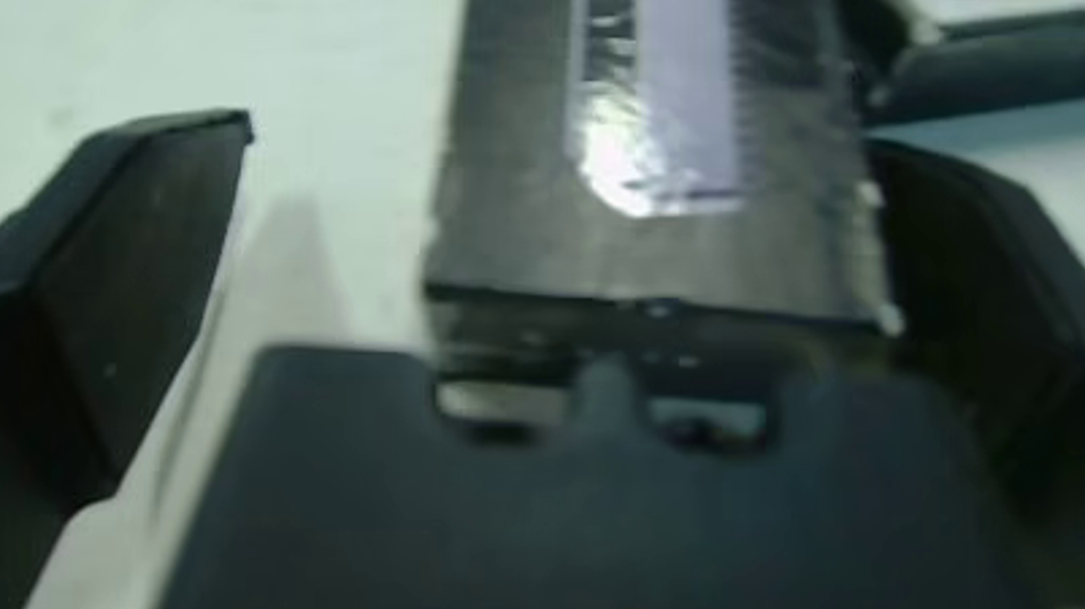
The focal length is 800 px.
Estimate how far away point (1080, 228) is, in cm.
13.1
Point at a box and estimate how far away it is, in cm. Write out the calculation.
Pixel: (650, 144)
Edge pixels: (458, 69), (842, 69)
Size in pixels = 842 - 458 = 384 px
Physical size ≈ 5.2 cm
Distance from the camera = focal length * physical size / size in pixels = 800 * 5.2 / 384 = 10.8 cm
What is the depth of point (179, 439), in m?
0.110
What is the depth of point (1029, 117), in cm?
14.3
